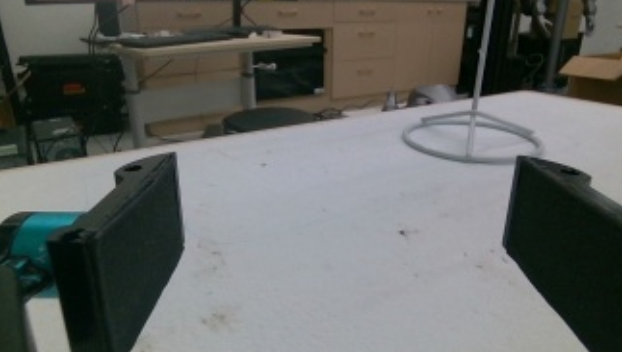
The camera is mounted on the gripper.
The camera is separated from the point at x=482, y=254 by 0.27 m.
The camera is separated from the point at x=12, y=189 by 0.36 m.
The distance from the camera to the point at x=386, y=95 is 2.84 m.
